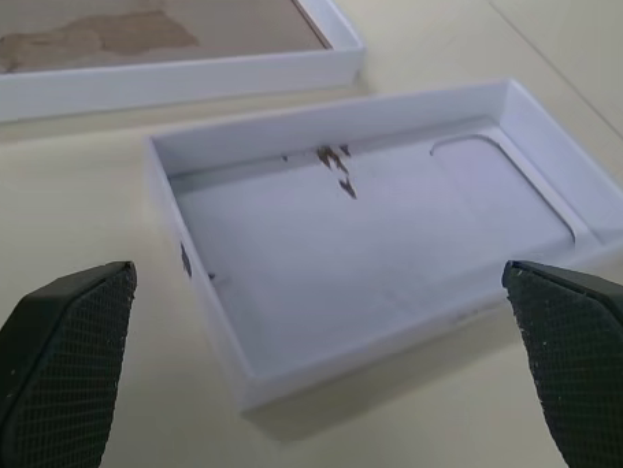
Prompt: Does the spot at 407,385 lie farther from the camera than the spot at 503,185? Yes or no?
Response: no

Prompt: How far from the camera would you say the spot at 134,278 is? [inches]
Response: 4.1 inches

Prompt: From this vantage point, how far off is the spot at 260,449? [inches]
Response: 6.0 inches

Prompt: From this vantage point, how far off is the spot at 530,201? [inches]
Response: 9.8 inches

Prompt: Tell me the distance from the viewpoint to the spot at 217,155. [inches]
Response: 8.5 inches

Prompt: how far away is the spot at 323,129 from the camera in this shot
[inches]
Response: 9.3 inches

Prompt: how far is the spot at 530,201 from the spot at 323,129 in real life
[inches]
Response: 3.9 inches

